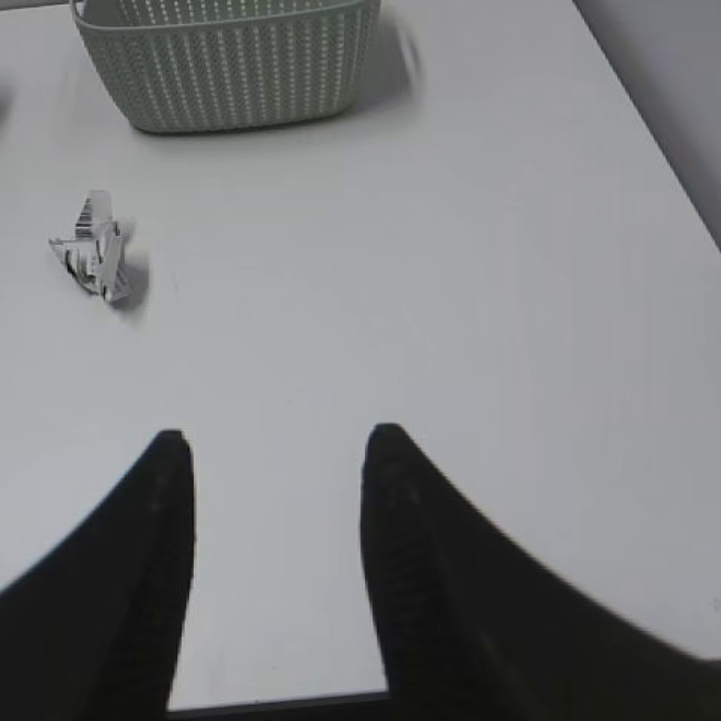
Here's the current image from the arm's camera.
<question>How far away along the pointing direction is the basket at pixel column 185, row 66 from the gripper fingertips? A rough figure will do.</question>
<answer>Estimated 15 in.</answer>
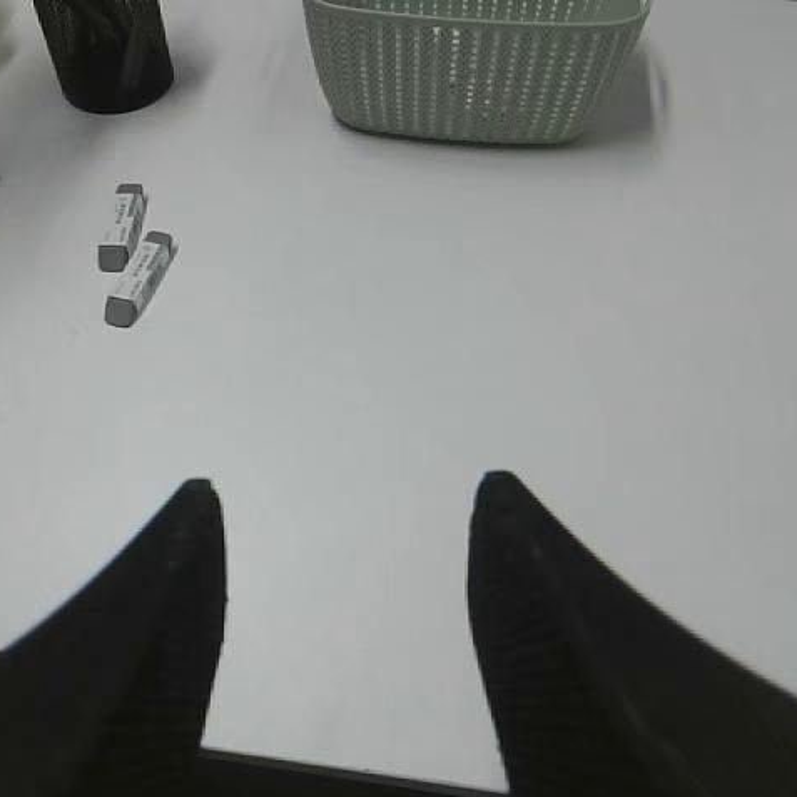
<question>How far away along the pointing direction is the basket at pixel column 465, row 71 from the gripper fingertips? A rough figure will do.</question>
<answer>Estimated 15 in.</answer>
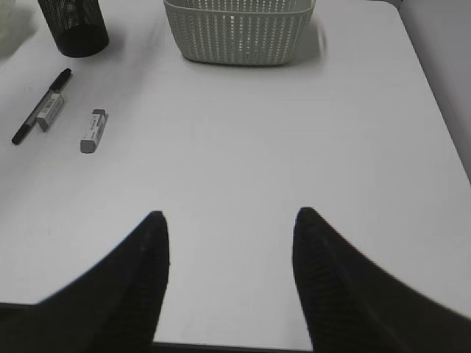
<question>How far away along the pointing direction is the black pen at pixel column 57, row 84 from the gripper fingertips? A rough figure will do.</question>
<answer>Estimated 15 in.</answer>
